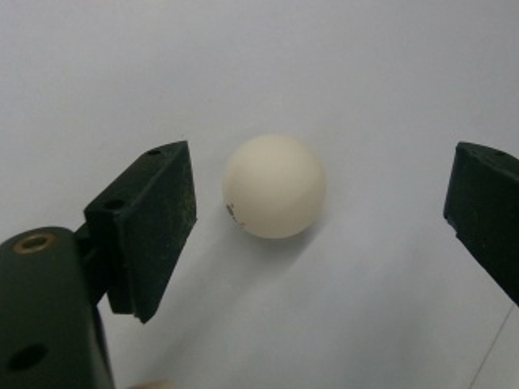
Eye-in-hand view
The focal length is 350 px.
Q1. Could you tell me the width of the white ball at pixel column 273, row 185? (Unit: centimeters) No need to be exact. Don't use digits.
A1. Four centimetres.

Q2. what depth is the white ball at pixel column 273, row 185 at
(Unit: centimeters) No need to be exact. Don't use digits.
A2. Twelve centimetres.

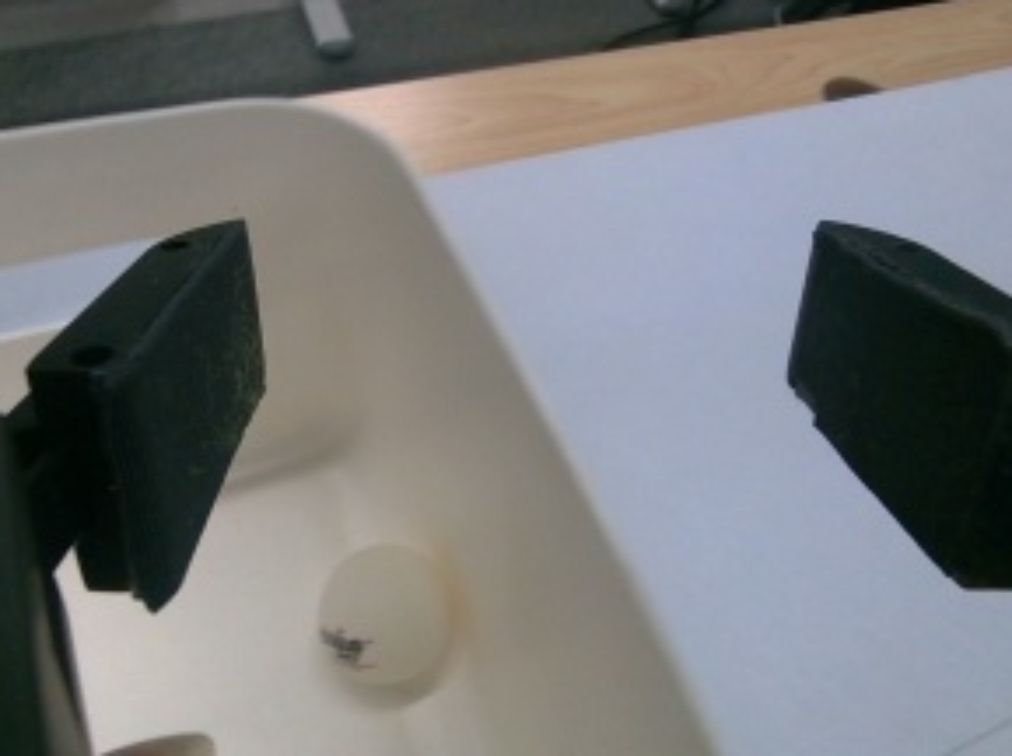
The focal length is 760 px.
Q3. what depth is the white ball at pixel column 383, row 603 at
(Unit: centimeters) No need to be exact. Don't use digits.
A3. Twenty-five centimetres.

